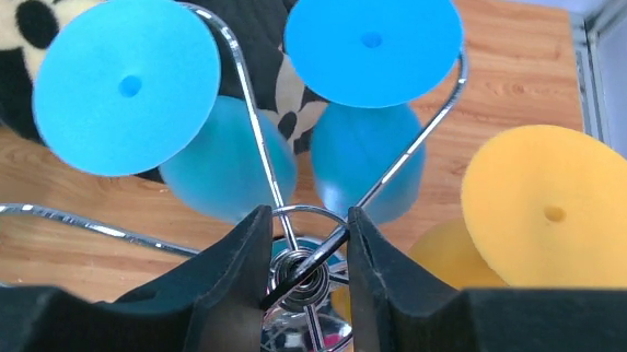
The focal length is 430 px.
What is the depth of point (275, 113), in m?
0.39
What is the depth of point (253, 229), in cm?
11.9
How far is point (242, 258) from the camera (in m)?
0.10
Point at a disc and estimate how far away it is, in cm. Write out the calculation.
Pixel: (375, 35)
Edges: (285, 37), (462, 37)
Apparent span = 462 - 285 = 177 px
Real span ≈ 7.4 cm
Depth = focal length × real span / apparent span = 430 × 7.4 / 177 = 18.0 cm
